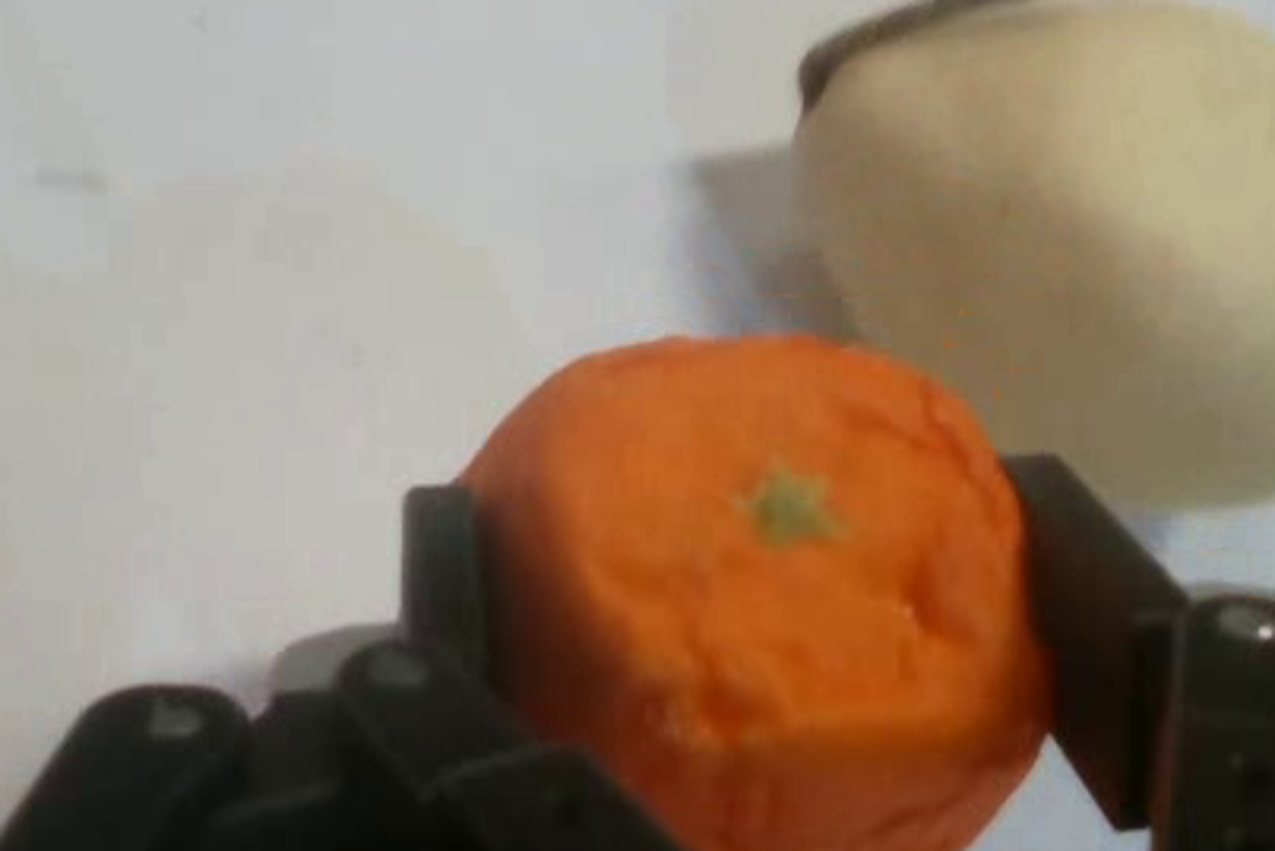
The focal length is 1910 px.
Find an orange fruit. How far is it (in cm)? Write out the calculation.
Position in the image: (767, 580)
Edge pixels: (450, 605), (1029, 605)
Size in the image = 1029 - 450 = 579 px
Real size ≈ 4.9 cm
Distance = focal length · real size / size in the image = 1910 · 4.9 / 579 = 16.2 cm
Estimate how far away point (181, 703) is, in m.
0.134
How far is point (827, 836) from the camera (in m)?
0.155
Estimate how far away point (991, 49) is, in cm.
26.4
